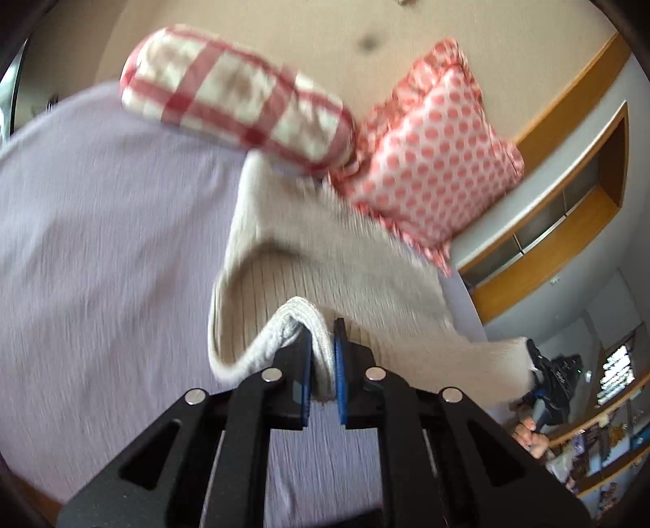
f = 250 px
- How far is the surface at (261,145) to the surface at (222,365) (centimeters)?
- approx 33cm
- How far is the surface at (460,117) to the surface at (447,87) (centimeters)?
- approx 7cm
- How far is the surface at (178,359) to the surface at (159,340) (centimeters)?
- approx 2cm
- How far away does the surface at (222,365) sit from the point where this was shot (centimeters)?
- Its depth is about 16cm.
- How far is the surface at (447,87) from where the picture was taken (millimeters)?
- Somewhere near 370mm.
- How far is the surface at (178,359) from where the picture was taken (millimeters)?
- 156mm, roughly.
